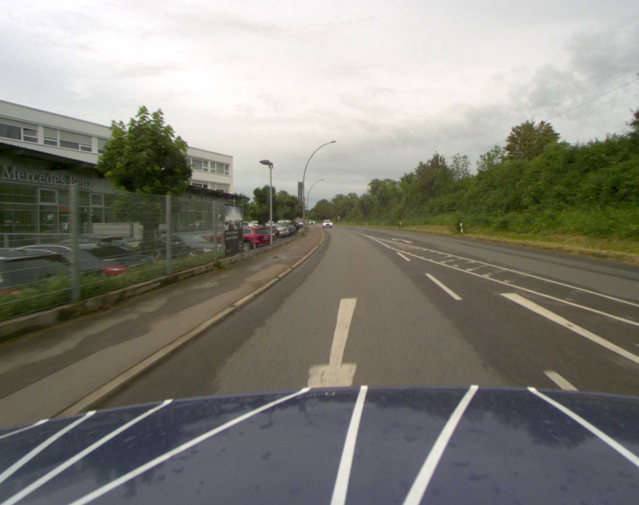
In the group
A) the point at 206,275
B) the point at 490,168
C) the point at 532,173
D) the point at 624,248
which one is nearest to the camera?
the point at 206,275

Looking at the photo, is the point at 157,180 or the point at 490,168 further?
the point at 490,168

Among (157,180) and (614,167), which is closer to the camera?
(157,180)

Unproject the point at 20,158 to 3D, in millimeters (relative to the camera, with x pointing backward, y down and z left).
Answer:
(-18051, -4722, 14507)

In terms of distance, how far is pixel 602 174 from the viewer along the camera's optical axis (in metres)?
14.1

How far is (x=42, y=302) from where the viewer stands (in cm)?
566

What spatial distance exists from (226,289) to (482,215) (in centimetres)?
2302

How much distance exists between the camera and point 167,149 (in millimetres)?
10703

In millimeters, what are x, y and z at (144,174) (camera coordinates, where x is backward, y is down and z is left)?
(-10245, -2323, 5004)

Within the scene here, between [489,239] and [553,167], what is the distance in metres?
5.97

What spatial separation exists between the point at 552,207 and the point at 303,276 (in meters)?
14.5

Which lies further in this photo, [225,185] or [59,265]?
[225,185]

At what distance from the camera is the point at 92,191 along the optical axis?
22869 mm

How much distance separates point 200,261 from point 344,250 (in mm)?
8956

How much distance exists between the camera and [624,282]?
7.17m

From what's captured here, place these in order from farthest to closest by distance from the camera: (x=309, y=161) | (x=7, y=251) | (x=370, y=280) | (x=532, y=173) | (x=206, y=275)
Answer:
(x=309, y=161), (x=532, y=173), (x=206, y=275), (x=370, y=280), (x=7, y=251)

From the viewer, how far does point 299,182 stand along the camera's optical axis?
2446 inches

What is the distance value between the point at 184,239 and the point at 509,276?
876cm

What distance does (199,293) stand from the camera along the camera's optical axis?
8.07 m

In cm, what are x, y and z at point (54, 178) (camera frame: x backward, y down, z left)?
(-1999, -420, 1434)

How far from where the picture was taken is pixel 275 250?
58.7 feet

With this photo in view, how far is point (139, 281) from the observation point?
25.2 ft

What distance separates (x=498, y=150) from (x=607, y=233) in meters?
19.0
